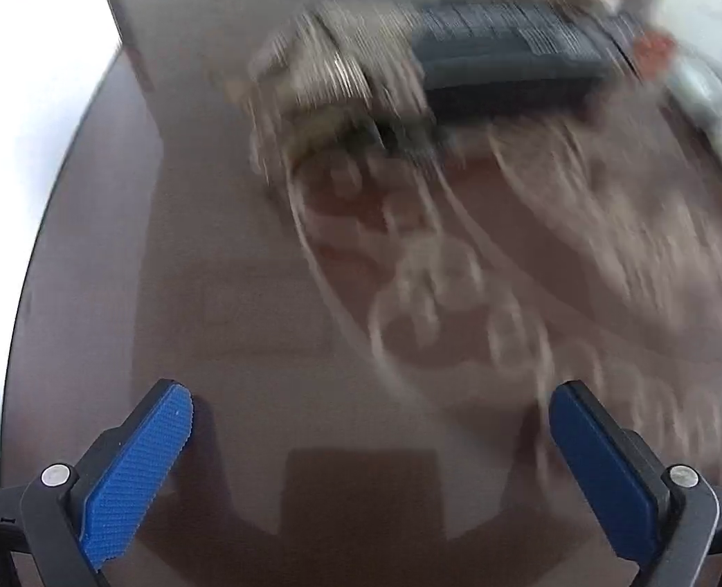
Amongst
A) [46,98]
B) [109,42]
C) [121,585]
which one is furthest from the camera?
[109,42]

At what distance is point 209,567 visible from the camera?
0.10 meters

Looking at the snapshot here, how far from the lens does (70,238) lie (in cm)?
14.3

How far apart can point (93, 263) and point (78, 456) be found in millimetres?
71

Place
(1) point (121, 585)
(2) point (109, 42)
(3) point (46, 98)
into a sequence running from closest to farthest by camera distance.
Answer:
(1) point (121, 585), (3) point (46, 98), (2) point (109, 42)

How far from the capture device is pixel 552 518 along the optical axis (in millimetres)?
102

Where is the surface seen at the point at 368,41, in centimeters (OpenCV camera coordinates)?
(0.2, -7.3, 10.9)

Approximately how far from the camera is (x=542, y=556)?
0.10 m

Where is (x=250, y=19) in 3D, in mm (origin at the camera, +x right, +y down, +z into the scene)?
(-67, -161, 210)

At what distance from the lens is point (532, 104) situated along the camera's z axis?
156 millimetres

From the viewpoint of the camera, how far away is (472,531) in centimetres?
10.2

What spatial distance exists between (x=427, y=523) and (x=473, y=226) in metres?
0.10

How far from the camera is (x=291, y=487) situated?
108 millimetres

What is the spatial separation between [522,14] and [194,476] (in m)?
0.22

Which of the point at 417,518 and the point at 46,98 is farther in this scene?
the point at 46,98

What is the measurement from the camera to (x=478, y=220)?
0.14 meters

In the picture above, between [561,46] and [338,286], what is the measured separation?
136 mm

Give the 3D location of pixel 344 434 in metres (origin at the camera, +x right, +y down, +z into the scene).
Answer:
(-0.005, 0.039, 0.115)

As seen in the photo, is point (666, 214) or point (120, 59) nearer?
point (666, 214)

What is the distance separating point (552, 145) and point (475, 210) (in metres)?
0.06

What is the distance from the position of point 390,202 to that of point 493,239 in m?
0.04

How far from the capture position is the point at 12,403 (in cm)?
11.4

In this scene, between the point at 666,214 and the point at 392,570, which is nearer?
the point at 392,570
